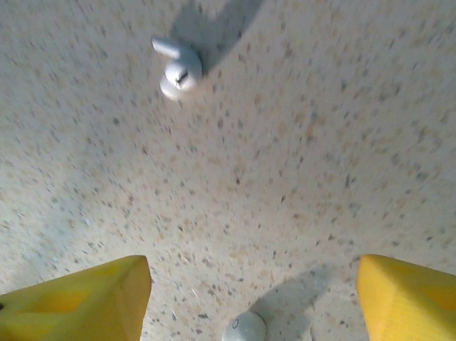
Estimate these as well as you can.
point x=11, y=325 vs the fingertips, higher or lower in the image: lower
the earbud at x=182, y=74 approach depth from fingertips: 6 cm
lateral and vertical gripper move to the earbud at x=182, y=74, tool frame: 3 cm left, 5 cm up
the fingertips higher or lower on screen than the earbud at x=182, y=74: lower
